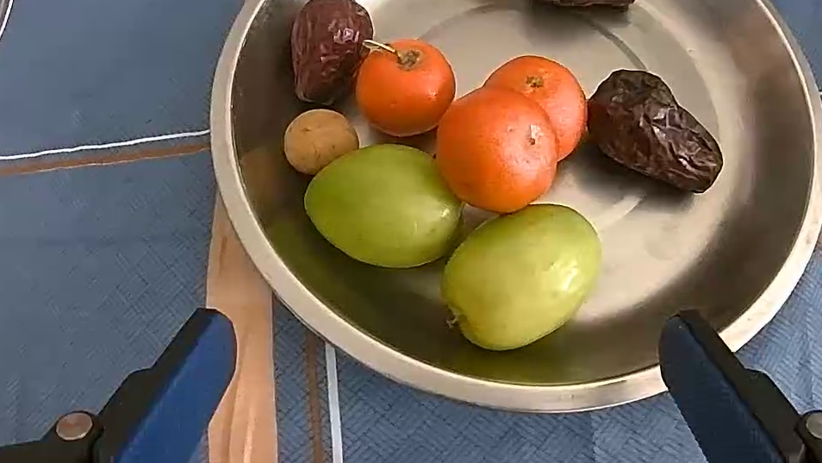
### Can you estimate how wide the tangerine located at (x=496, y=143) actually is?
approx. 3.4 centimeters

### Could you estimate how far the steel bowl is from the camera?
approx. 16.8 centimeters

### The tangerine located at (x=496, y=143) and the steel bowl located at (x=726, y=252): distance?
approx. 9.8 centimeters

